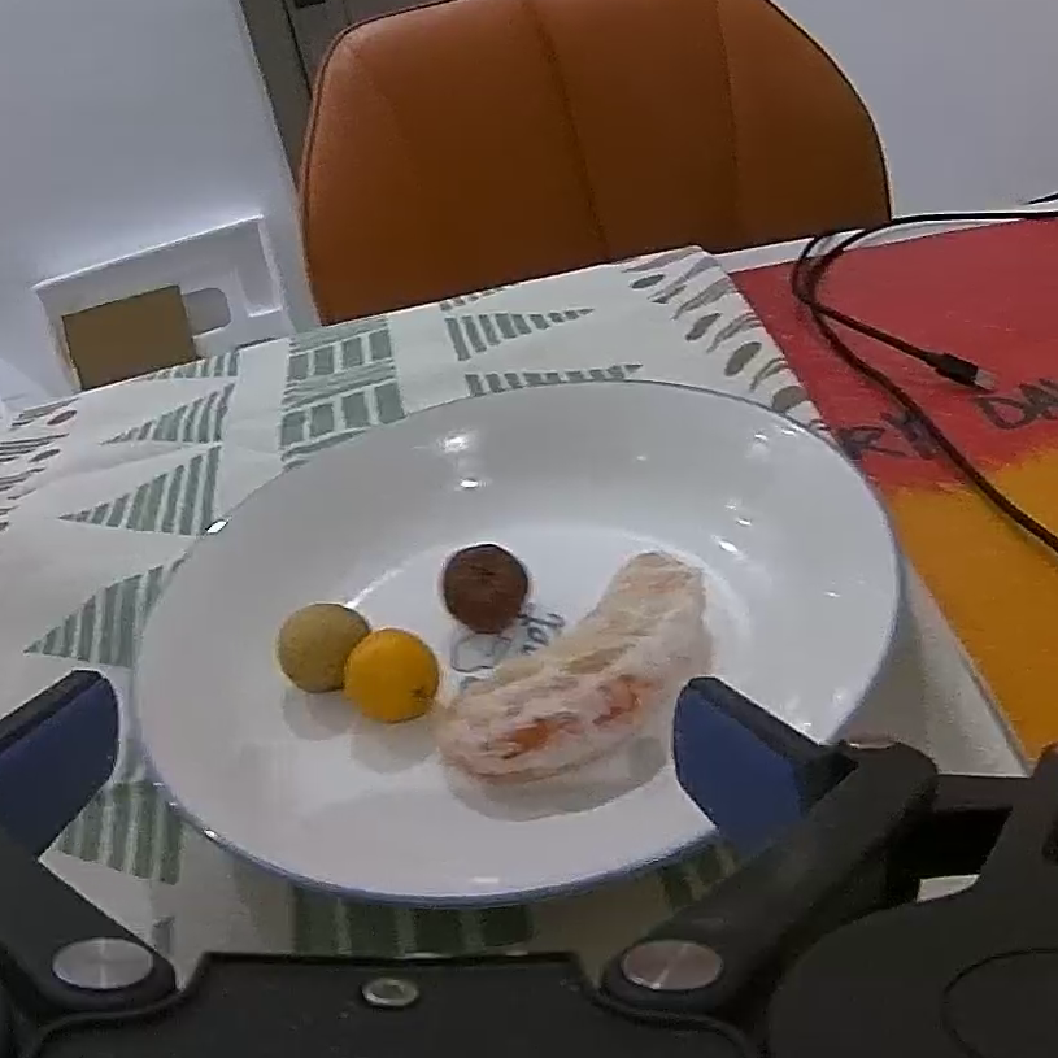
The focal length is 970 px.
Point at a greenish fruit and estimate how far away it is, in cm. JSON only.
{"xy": [321, 644], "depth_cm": 26.9}
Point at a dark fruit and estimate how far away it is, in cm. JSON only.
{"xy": [482, 586], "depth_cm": 27.7}
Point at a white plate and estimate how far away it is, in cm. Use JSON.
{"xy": [817, 491], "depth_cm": 25.3}
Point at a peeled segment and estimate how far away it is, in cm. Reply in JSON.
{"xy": [577, 683], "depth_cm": 22.7}
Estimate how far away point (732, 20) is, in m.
0.715
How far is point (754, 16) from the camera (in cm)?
70.7
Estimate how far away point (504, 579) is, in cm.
27.8
